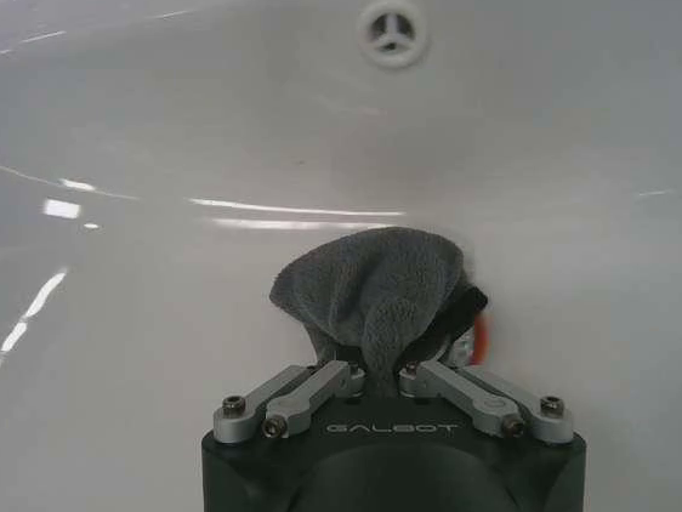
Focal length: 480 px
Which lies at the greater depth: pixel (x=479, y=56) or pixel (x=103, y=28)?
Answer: pixel (x=103, y=28)
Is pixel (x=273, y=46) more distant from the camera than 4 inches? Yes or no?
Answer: yes
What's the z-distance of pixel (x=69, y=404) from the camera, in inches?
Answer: about 10.9 inches
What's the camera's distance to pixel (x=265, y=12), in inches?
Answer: about 8.4 inches
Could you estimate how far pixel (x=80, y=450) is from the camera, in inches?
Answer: about 10.5 inches
